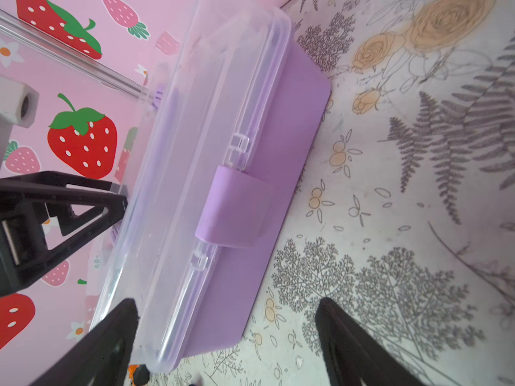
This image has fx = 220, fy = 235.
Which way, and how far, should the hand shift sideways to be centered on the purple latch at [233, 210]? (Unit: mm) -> 6 mm to the right
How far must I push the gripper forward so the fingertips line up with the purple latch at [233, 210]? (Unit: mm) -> 65 mm
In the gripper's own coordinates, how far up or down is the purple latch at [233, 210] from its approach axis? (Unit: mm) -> 8 mm up
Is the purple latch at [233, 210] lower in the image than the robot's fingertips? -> no
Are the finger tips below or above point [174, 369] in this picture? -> above
